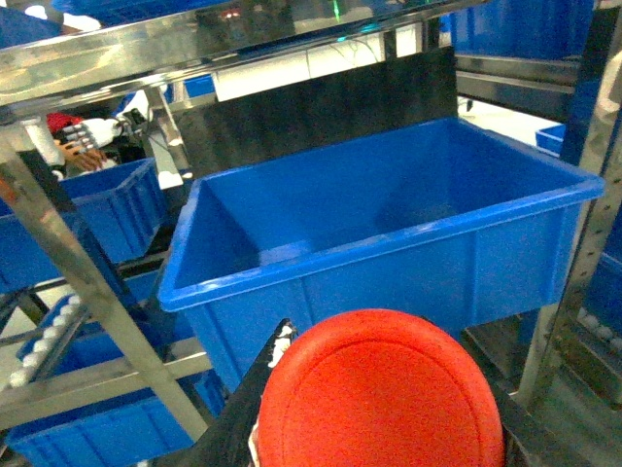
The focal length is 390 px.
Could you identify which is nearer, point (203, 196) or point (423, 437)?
point (423, 437)

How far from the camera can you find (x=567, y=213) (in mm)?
405

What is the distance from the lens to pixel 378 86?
25.76 inches

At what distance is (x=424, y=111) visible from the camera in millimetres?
686

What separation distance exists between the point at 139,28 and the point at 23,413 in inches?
21.39

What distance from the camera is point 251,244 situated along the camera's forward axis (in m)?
0.729

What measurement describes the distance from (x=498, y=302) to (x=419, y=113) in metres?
0.378

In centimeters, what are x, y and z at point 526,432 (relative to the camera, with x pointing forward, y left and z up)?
(6.1, -3.2, -3.0)

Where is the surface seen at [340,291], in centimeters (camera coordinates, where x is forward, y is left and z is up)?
(39.9, -2.1, -4.9)

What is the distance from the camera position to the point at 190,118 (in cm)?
63.3

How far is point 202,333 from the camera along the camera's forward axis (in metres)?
0.399

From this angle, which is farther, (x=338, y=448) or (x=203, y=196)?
(x=203, y=196)

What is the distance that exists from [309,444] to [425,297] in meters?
0.383

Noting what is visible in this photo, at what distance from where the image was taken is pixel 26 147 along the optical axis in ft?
1.243

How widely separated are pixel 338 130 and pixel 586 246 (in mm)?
474

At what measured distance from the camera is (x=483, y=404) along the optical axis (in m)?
0.062

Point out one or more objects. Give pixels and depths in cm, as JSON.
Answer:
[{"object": "red button", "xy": [378, 393], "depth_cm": 6.4}]

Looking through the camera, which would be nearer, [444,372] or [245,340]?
[444,372]
